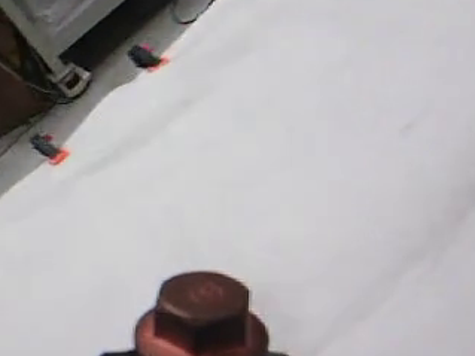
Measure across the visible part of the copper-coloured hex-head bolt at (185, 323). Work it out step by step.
Real size ≈ 1.8 cm
Endpoints: (139, 323), (261, 323)
Size in pixels = 261 - 139 = 122 px
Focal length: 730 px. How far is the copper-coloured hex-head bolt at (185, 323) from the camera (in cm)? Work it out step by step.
Distance = focal length · real size / size in pixels = 730 · 1.8 / 122 = 10.8 cm
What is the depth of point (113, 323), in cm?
48.9
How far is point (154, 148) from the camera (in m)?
0.608
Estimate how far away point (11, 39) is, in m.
2.480
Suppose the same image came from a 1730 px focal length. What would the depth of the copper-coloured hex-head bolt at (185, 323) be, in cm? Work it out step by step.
Distance = focal length · real size / size in pixels = 1730 · 1.8 / 122 = 25.5 cm
